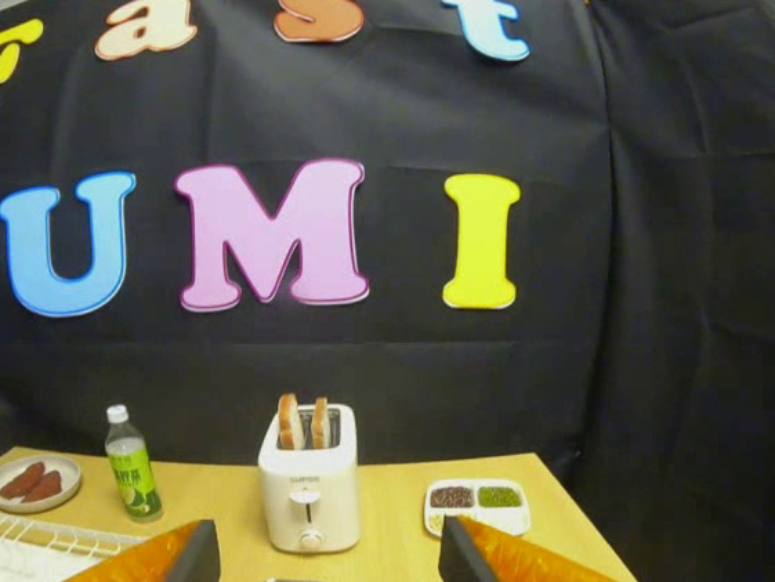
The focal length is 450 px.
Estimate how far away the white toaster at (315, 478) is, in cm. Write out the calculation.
Physical span ≈ 11.5 cm
Edge pixels: (262, 480), (357, 477)
Span in pixels = √((357 − 262)² + (480 − 477)²) = 95 px
Distance = focal length × physical span ÷ span in pixels = 450 × 11.5 ÷ 95 = 54.5 cm
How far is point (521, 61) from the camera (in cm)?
72.2
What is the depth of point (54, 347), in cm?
82.8
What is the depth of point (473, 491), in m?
0.662
